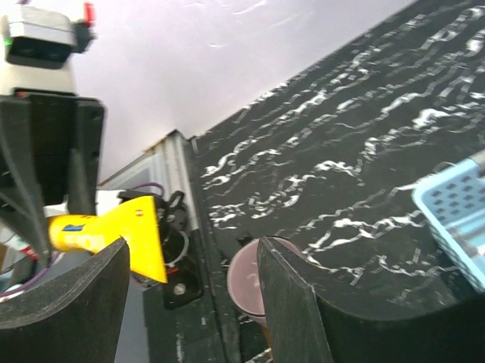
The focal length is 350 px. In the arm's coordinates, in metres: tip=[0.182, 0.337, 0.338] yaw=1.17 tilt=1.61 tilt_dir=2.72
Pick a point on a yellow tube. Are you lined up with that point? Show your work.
Yellow tube: pixel (80, 232)
Spot straight below the gripper: below the picture
Offset right in the picture ≈ -0.084 m
Offset up in the picture ≈ 0.042 m
Picture right, in the arm's axes = (cos(yaw), sin(yaw)) = (cos(1.17), sin(1.17)) = (0.390, 0.921)
Picture up, in the arm's axes = (-sin(yaw), cos(yaw)) = (-0.921, 0.390)
Move = offset right · picture right + offset up · picture up = -0.084 · (0.390, 0.921) + 0.042 · (-0.921, 0.390) = (-0.071, -0.061) m
Goal = tip + move = (0.182, 0.337) + (-0.071, -0.061) = (0.111, 0.276) m
Distance to move = √((-0.071)² + (-0.061)²) = 0.094 m
Lined up (within 0.02 m)? 0.094 ≥ 0.02, so no
